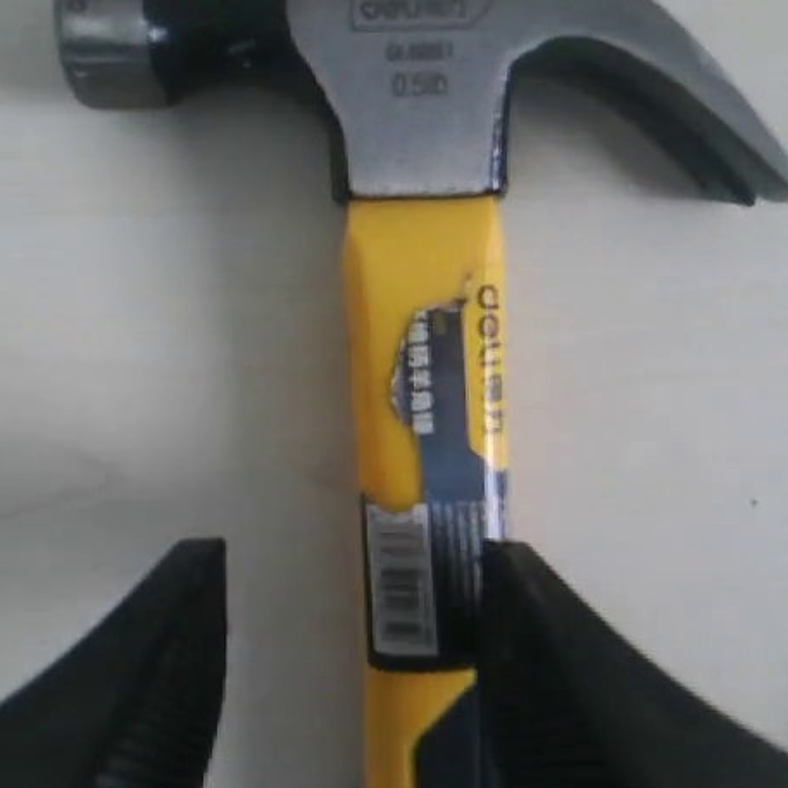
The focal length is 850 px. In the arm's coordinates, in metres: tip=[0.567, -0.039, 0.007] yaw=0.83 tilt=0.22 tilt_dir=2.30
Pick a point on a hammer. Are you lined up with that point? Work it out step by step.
Hammer: pixel (406, 78)
Where the gripper would land: (359, 570)
Offset right in the image ≈ 0.008 m
Offset up in the image ≈ 0.073 m
Image right, in the arm's axes = (cos(yaw), sin(yaw)) = (cos(0.83), sin(0.83)) = (0.675, 0.738)
Image up, in the arm's axes = (-sin(yaw), cos(yaw)) = (-0.738, 0.675)
Move = offset right × image right + offset up × image up = 0.008 × (0.675, 0.738) + 0.073 × (-0.738, 0.675) = (-0.048, 0.055) m
New position = tip + move = (0.567, -0.039) + (-0.048, 0.055) = (0.519, 0.016) m
Length of the move = √((-0.048)² + 0.055²) = 0.073 m
Lined up (within 0.02 m)? 0.073 ≥ 0.02, so no
